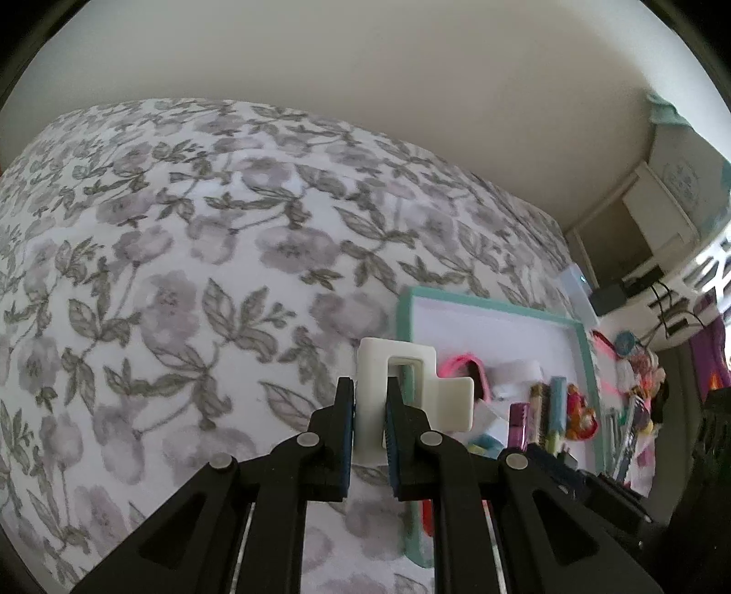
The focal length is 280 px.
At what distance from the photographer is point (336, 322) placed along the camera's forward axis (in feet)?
0.770

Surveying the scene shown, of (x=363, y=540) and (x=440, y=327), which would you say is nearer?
(x=363, y=540)

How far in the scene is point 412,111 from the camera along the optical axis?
379 millimetres

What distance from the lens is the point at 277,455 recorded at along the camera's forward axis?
2.59 inches

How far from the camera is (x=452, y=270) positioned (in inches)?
12.02

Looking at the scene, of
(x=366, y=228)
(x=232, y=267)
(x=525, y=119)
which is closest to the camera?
(x=232, y=267)

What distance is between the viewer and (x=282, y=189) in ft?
0.909

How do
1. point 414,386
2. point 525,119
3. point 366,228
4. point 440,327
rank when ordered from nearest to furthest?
point 414,386
point 440,327
point 366,228
point 525,119

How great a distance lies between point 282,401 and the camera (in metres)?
0.193

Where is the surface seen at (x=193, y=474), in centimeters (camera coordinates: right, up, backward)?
(-12.1, -11.3, -14.7)

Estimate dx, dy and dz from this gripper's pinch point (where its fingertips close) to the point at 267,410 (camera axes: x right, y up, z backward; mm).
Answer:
(-70, -35, -56)

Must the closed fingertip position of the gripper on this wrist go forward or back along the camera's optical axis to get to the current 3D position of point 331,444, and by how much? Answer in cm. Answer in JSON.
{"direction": "back", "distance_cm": 5.5}

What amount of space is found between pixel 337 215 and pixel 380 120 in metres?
0.257

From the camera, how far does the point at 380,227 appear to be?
297mm

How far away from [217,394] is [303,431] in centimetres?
6.9

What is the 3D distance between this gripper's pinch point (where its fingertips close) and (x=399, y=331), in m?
0.117

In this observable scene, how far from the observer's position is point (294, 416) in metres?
0.191

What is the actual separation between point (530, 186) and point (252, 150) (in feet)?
1.707

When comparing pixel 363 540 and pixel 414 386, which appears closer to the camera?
pixel 414 386

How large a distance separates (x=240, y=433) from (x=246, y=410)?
0.060ft

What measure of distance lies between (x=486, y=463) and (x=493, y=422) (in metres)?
0.136

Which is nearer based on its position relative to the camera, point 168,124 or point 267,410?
point 267,410

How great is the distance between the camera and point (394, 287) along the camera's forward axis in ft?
0.878

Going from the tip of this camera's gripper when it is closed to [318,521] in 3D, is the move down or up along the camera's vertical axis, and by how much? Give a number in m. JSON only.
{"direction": "down", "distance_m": 0.115}

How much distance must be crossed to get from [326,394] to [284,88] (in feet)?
1.564

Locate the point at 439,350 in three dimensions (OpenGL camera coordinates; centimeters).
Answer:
(6.9, -3.4, -25.0)

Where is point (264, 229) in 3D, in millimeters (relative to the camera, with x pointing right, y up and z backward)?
(-96, 81, -250)
